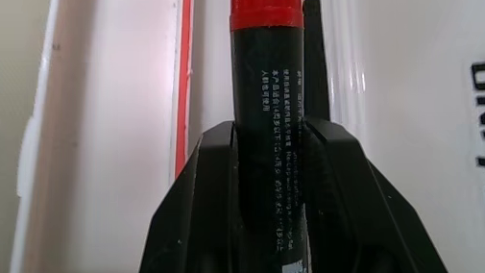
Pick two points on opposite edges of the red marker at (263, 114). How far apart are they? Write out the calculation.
True size ≈ 1.6 cm
Endpoints: (235, 115), (302, 114)
Size in pixels = √((302 − 235)² + (115 − 114)²) = 67 px
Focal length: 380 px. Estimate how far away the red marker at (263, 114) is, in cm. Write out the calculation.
Depth = focal length × true size / size in pixels = 380 × 1.6 / 67 = 9.1 cm
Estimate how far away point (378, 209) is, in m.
0.06
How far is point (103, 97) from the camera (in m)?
0.14
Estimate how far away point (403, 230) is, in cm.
6.2
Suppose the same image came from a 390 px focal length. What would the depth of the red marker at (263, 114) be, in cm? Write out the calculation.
Depth = focal length × true size / size in pixels = 390 × 1.6 / 67 = 9.3 cm
